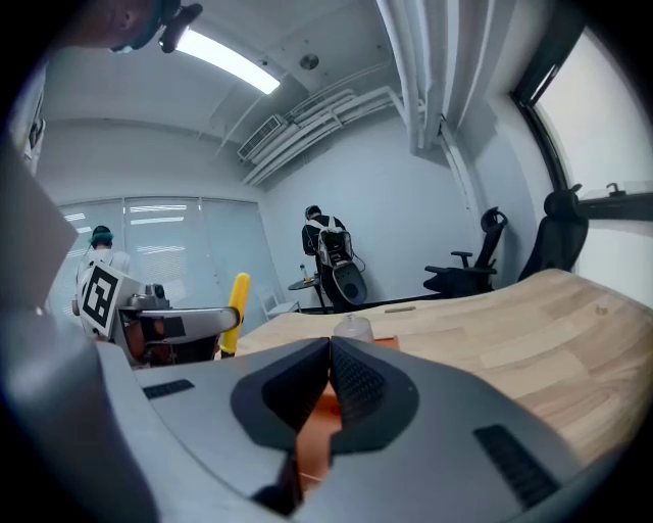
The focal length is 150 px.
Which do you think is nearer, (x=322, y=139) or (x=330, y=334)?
(x=330, y=334)

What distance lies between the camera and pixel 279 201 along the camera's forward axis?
262.6cm

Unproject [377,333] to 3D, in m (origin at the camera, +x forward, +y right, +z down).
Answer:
(0.445, 0.151, 0.225)

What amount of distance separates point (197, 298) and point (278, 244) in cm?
156.5

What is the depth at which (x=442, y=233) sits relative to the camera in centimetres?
162.4

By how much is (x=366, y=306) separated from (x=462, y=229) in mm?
1650

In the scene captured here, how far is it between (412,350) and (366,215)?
6.346ft

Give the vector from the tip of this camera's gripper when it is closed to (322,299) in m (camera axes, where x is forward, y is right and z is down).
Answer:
(2.207, -0.080, 0.535)

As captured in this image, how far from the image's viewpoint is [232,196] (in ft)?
7.293

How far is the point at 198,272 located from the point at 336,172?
2382mm

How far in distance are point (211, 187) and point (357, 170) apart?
223.8cm

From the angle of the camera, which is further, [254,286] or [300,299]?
[300,299]

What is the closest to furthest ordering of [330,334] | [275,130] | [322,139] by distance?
[330,334] < [275,130] < [322,139]

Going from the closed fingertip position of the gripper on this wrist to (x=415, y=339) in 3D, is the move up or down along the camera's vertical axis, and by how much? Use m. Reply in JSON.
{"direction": "down", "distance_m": 0.152}

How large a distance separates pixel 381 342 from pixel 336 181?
2.291 metres

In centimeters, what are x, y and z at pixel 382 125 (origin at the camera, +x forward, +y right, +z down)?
(169.1, 75.1, -191.5)

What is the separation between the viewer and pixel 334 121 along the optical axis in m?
1.675

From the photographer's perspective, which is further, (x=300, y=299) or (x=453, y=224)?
(x=300, y=299)

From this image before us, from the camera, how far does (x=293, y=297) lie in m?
2.781

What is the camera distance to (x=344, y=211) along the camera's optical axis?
215.6 cm

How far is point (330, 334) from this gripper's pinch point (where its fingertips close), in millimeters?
469

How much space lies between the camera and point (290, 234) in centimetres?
259.2

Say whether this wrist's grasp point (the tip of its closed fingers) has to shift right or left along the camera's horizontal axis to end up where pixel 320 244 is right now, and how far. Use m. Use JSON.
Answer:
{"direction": "left", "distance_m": 0.069}

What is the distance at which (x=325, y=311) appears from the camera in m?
2.143

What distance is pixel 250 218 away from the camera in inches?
98.15

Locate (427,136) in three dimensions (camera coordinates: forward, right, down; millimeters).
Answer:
(1252, 1084, -1378)

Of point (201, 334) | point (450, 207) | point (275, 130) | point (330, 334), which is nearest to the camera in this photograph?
point (201, 334)
